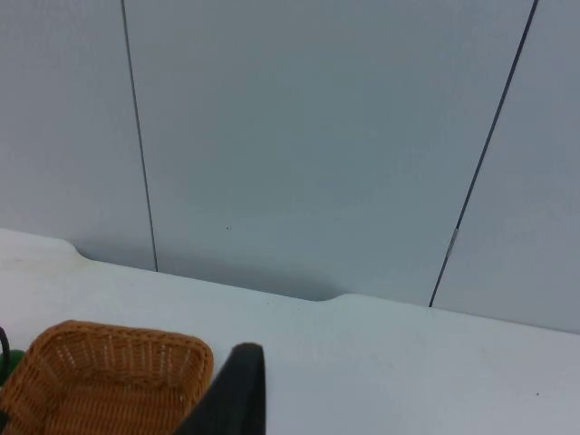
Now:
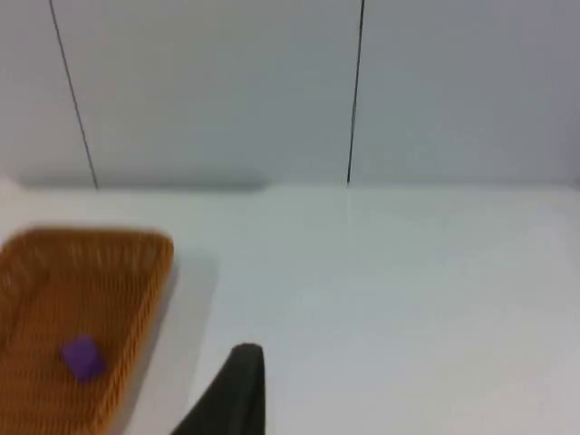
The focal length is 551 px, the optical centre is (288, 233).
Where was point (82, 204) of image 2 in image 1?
[138, 291]
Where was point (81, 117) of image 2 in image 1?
[150, 201]
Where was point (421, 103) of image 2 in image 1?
[532, 249]
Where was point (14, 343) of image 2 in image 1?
out of view
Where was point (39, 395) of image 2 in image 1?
out of view
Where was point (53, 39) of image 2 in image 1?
[133, 126]
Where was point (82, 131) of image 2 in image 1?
[150, 214]
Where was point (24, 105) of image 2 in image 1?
[93, 181]
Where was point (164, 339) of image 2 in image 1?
out of view
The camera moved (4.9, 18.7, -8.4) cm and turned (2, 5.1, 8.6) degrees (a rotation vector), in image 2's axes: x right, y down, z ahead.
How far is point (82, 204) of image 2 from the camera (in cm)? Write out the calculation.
Match in image 1: (138, 291)
Lens distortion: small
With the camera's turn undone = (138, 291) rotated by (-2, -5.1, -8.6) degrees = (95, 339)
Disparity in y = 339 - 204 = 135 px
Pixels from centre = 339 - 233 = 106 px
Depth = (focal length × move down - pixels from centre × move ahead) / disparity = (551 × 18.7 - 106 × (-8.4)) / 135 = (10303.7 - (-890.4)) / 135 = 11194.1 / 135 = 82.9 cm
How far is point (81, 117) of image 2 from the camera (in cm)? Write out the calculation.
Match in image 1: (150, 201)
Lens distortion: small
With the camera's turn undone = (150, 201) rotated by (-2, -5.1, -8.6) degrees = (95, 245)
Disparity in y = 245 - 117 = 128 px
Pixels from centre = 245 - 233 = 12 px
Depth = (focal length × move down - pixels from centre × move ahead) / disparity = (551 × 18.7 - 12 × (-8.4)) / 128 = (10303.7 - (-100.8)) / 128 = 10404.5 / 128 = 81.3 cm
